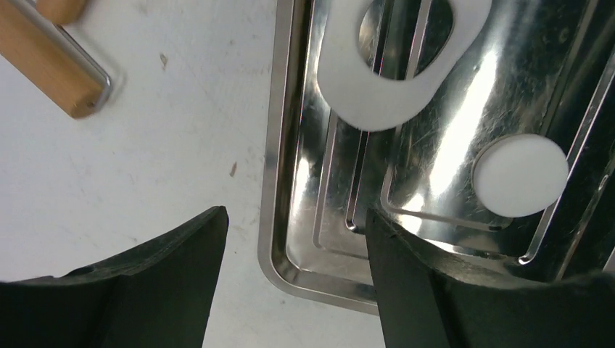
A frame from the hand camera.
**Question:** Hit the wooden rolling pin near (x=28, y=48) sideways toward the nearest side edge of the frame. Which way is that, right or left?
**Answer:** left

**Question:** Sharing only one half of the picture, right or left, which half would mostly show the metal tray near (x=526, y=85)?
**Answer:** right

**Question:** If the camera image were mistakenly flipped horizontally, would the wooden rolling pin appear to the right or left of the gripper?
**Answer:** right

